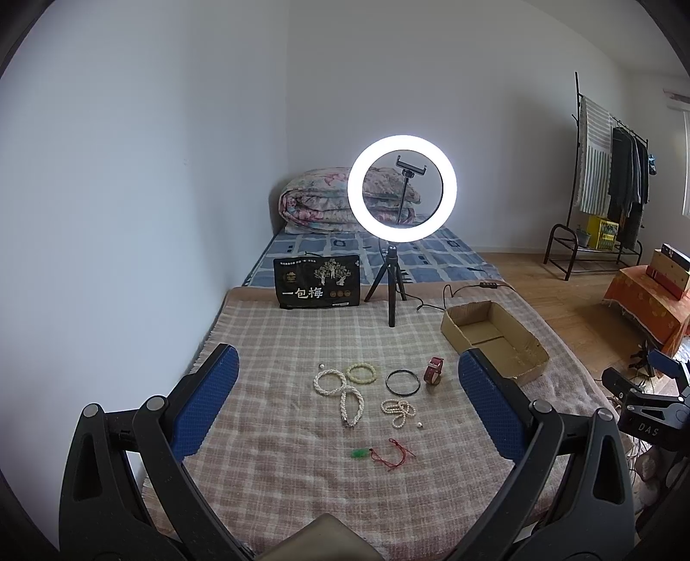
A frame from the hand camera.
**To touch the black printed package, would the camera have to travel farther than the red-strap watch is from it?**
yes

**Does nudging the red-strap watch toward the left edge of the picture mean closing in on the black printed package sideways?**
yes

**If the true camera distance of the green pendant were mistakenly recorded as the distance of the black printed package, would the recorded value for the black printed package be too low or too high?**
too low

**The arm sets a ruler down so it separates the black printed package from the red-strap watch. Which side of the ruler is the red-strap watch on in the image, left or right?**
right

